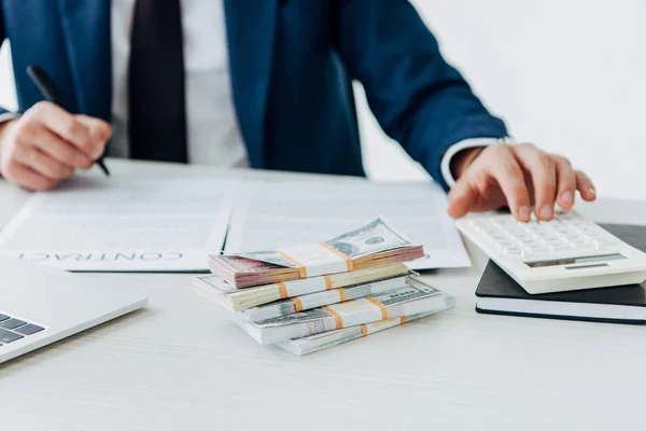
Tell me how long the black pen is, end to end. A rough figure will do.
around 14 centimeters

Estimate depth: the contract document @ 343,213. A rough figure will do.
The contract document @ 343,213 sits about 107 centimeters away.

